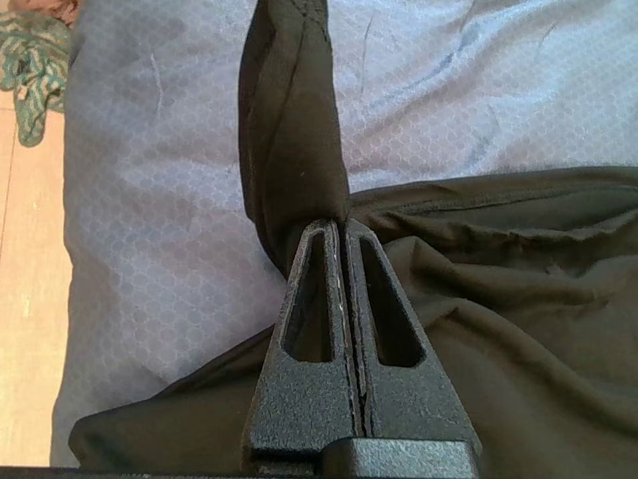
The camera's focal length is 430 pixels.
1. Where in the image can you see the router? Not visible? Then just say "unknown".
unknown
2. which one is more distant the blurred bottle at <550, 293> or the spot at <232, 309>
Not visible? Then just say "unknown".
unknown
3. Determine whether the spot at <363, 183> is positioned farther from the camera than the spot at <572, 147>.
No
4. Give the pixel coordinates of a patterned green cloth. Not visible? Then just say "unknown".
<6, 59>
